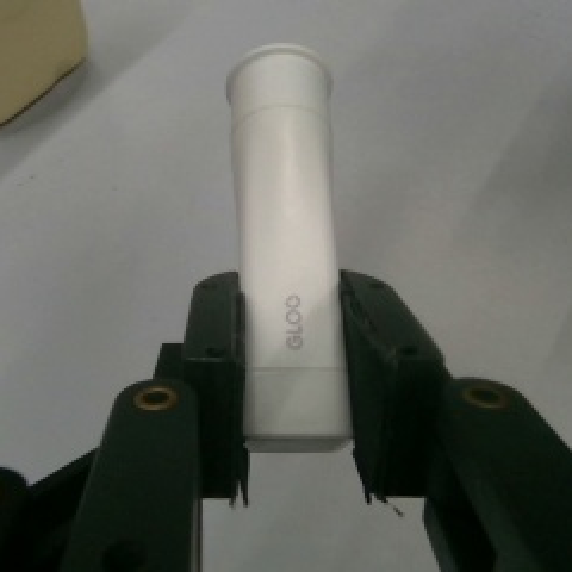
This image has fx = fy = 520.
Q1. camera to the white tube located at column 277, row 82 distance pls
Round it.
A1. About 10 centimetres.

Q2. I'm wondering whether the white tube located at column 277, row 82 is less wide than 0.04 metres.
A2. Yes.

